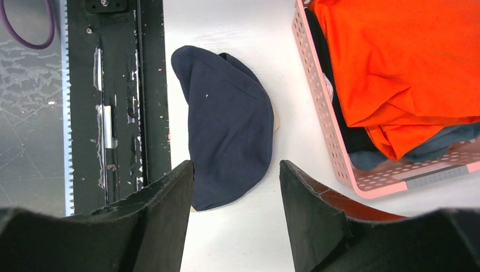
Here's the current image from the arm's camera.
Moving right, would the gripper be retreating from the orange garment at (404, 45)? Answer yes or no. no
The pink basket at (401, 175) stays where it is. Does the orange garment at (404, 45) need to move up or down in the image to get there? down
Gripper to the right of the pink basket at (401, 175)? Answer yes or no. no
